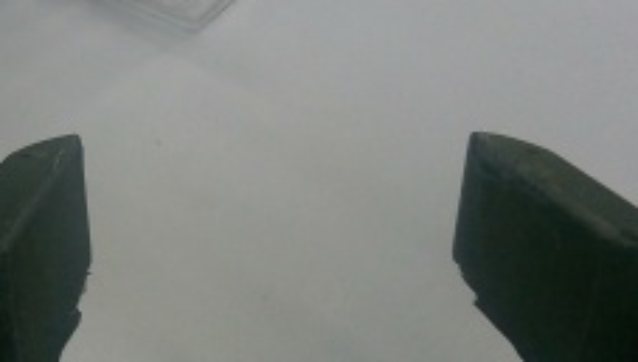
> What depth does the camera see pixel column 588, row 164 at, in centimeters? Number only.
23.9
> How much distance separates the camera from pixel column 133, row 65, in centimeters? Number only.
25.8
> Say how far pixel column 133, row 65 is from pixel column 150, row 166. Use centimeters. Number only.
5.9
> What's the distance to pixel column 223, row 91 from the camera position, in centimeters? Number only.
25.2
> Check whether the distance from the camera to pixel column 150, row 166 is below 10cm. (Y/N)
N
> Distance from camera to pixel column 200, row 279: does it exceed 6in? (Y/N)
Y
